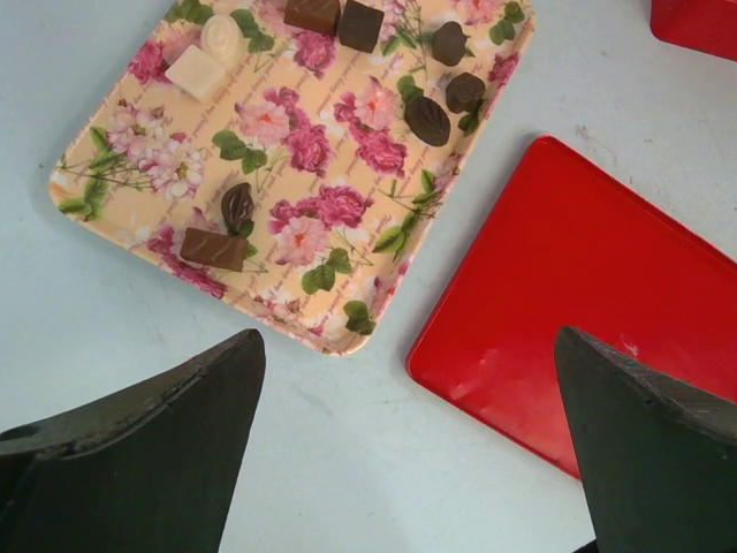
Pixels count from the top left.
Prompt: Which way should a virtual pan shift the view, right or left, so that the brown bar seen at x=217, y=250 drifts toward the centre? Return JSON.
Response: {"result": "left"}

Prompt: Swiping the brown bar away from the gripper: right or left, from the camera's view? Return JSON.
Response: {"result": "left"}

